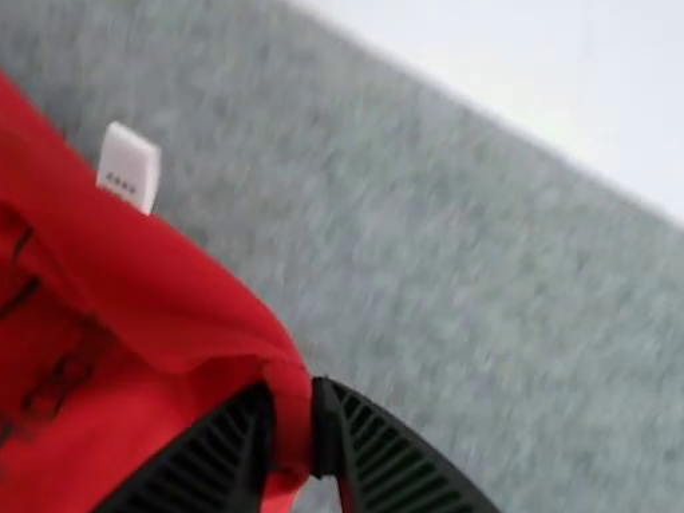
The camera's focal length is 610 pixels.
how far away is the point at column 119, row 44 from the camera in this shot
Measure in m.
About 0.310m.
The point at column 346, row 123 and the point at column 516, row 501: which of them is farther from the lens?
The point at column 346, row 123.
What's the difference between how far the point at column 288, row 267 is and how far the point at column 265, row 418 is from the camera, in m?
About 0.158m.
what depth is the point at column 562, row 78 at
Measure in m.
About 0.359m.
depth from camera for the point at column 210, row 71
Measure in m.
About 0.318m.
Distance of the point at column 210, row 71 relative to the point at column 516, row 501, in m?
About 0.251m.
